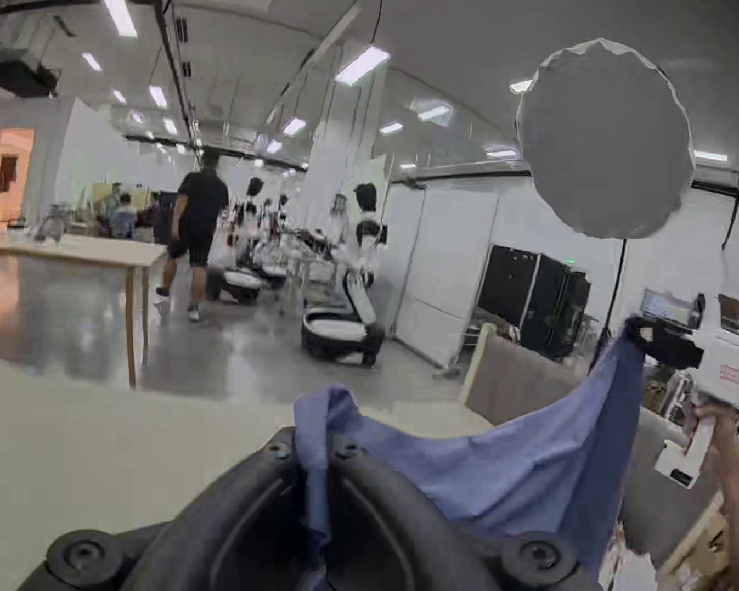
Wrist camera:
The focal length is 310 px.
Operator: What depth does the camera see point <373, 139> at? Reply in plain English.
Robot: Point <373, 139> sits 5.795 meters from the camera.
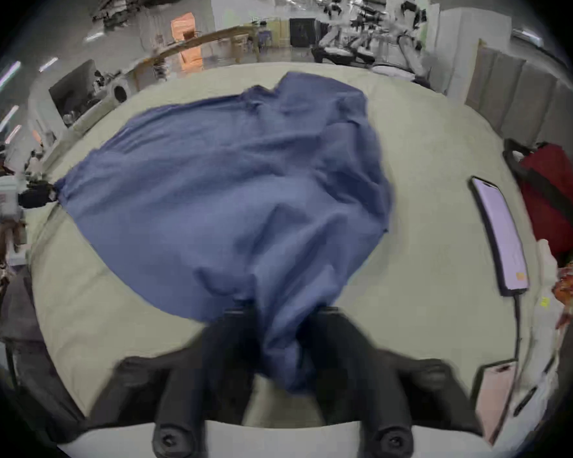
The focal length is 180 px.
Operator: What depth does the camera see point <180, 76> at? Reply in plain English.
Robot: Point <180, 76> sits 0.707 meters from the camera.
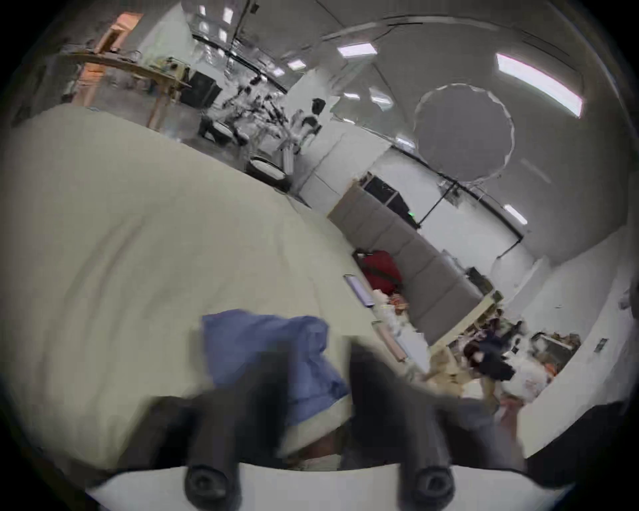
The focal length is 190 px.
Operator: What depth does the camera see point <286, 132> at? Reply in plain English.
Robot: Point <286, 132> sits 2.008 meters from the camera.
